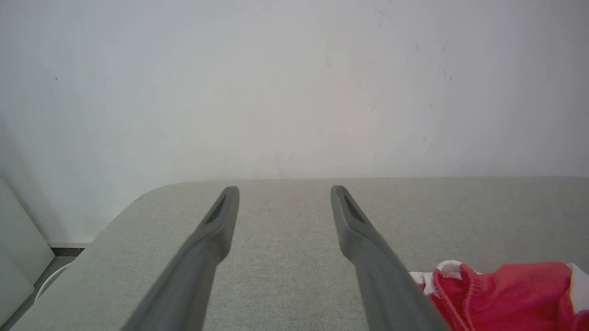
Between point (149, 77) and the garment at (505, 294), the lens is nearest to the garment at (505, 294).
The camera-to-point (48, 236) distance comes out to 0.752 meters.
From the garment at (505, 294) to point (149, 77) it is 0.689 meters.
